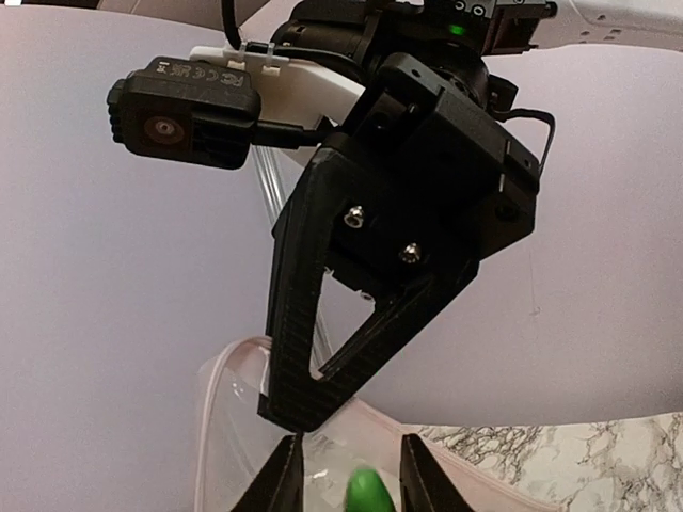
Question: What's the fingertip-to-target distance if the target is the bag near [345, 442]? No need to be exact. Tell me briefly.
Answer: Something like 7 millimetres.

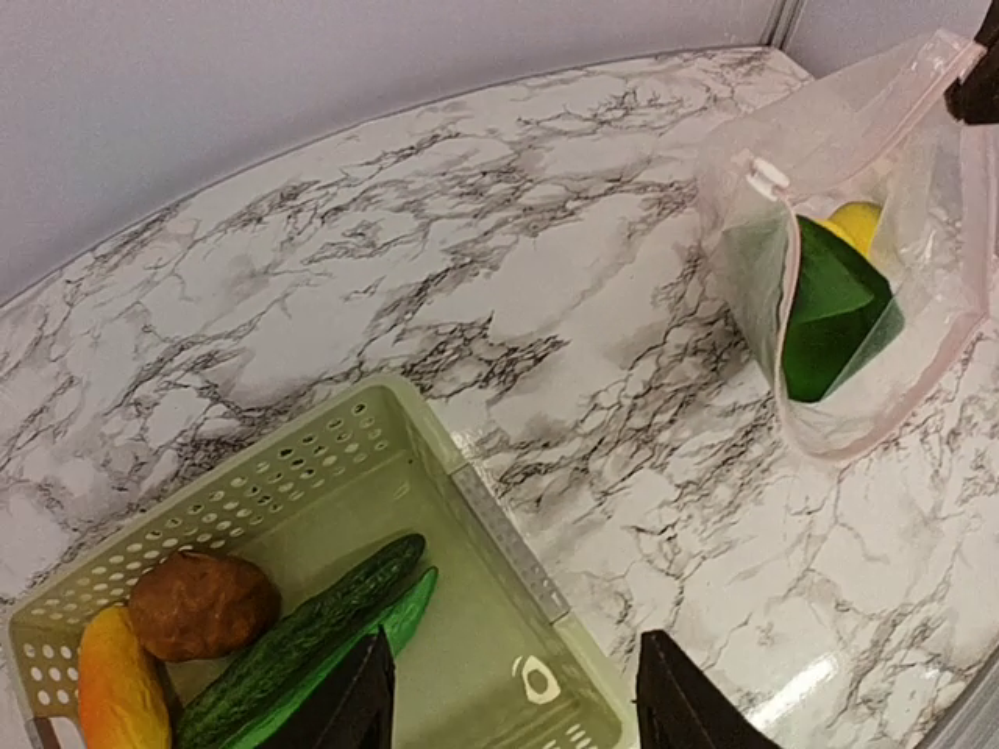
Question: What's the fingertip-to-target distance if the target is the dark green toy cucumber near [337, 612]? No need to be exact. Tell me briefly.
Answer: Something like 196 millimetres.

